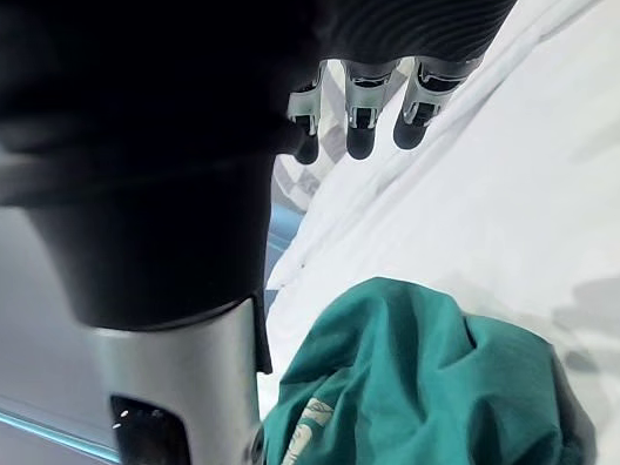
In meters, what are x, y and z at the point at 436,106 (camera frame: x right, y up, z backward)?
(0.051, 0.051, -0.143)

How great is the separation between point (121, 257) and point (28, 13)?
0.030m

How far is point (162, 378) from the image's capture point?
58 mm

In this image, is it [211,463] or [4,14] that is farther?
[211,463]

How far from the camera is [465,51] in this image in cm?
9.5

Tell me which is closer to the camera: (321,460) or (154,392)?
(154,392)

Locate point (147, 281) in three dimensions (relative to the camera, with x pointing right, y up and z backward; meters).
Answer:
(-0.024, -0.007, -0.052)

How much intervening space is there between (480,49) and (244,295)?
3.64 inches

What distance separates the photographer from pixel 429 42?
0.297 ft

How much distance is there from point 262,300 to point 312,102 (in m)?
0.105

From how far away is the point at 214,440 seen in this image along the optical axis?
0.063 meters

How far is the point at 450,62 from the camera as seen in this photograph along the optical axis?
0.334 ft

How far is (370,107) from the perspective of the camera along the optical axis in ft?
0.516

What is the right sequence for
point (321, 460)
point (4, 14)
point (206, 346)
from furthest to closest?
point (321, 460) > point (206, 346) > point (4, 14)

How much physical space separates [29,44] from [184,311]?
0.126 ft

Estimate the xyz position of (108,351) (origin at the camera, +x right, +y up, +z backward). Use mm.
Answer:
(-33, -19, -58)

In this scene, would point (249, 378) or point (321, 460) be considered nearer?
point (249, 378)

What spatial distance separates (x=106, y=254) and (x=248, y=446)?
4.6 cm

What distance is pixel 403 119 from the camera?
0.520 ft

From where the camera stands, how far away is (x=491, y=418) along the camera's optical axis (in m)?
0.118

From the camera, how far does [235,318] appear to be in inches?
2.37

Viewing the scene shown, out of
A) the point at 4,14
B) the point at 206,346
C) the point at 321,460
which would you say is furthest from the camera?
the point at 321,460

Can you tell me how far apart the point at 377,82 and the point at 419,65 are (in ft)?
0.068
